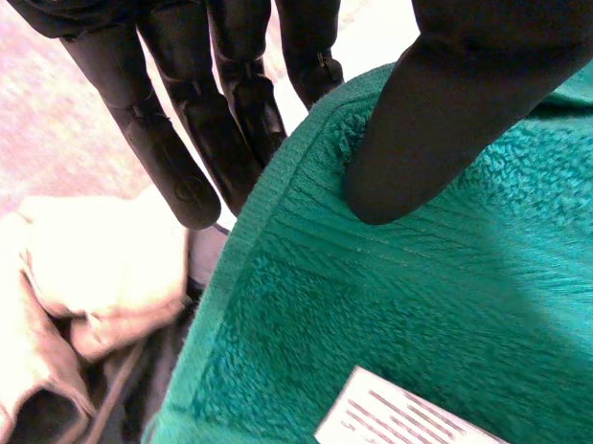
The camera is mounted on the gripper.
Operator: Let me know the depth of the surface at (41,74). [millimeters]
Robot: 503
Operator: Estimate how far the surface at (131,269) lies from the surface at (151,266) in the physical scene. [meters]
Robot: 0.012
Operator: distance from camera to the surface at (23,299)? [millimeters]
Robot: 242
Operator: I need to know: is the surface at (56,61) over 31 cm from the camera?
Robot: Yes
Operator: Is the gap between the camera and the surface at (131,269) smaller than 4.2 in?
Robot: No
